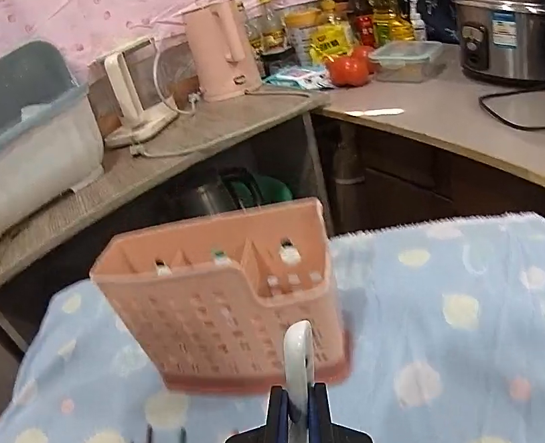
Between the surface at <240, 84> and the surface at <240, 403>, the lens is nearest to the surface at <240, 403>.
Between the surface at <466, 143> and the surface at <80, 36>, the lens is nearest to the surface at <466, 143>.
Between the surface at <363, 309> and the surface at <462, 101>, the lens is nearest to the surface at <363, 309>.
